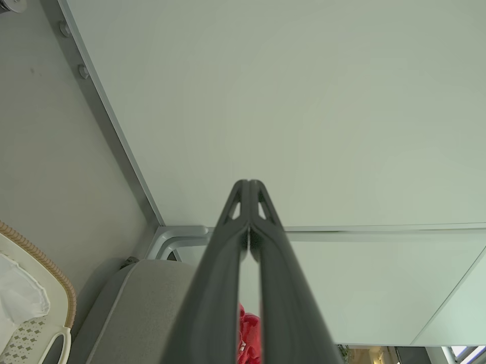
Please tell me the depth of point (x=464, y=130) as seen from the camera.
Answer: 23.8 inches
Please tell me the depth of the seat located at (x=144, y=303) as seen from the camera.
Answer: 24.5 inches
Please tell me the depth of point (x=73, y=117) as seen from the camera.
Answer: 25.6 inches
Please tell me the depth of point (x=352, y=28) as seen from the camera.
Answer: 20.7 inches
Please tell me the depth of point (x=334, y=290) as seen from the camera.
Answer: 39.3 inches
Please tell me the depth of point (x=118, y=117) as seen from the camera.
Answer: 26.7 inches
